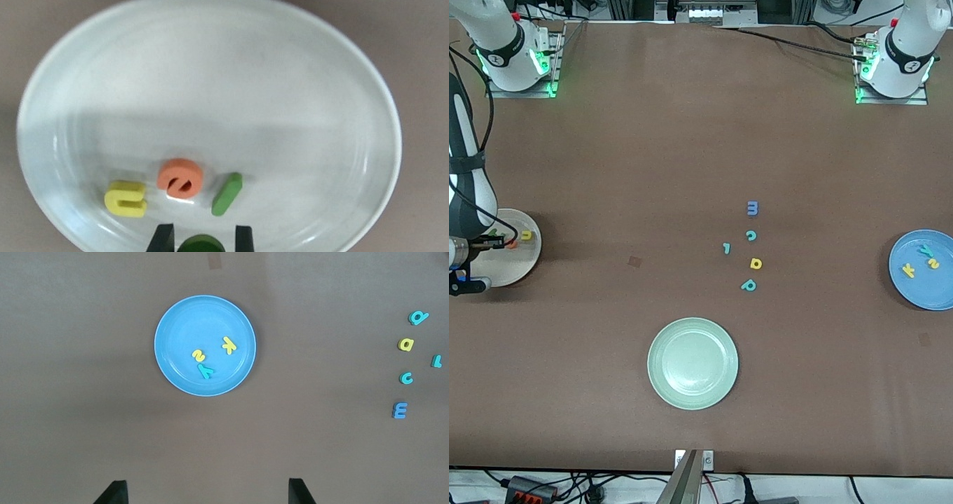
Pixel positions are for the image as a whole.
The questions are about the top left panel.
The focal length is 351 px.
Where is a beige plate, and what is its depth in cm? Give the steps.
Location: (210, 63)
Endpoints: (18, 116), (401, 145)
Size in pixels = sqrt((401 - 18)^2 + (145 - 116)^2) = 384 px
Physical size: about 18.7 cm
Distance from the camera = focal length * physical size / size in pixels = 351 * 18.7 / 384 = 17.1 cm
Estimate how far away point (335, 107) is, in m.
0.19
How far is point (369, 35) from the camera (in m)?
0.17
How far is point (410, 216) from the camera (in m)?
0.23
